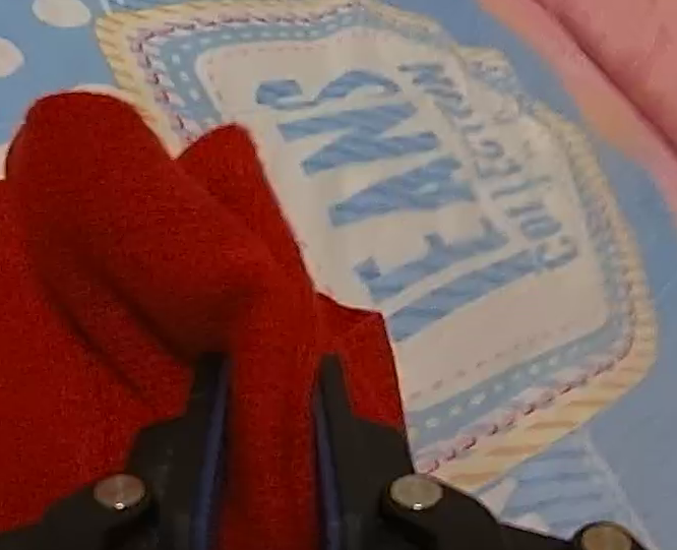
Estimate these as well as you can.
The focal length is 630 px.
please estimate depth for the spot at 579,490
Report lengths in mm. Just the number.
250
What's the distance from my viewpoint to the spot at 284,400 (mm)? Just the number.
104
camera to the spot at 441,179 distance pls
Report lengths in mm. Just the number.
325
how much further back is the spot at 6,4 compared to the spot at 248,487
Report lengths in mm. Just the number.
154
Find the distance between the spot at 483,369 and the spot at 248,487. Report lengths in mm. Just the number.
186
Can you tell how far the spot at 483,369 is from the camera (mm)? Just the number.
267
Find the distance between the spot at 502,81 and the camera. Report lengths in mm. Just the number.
432
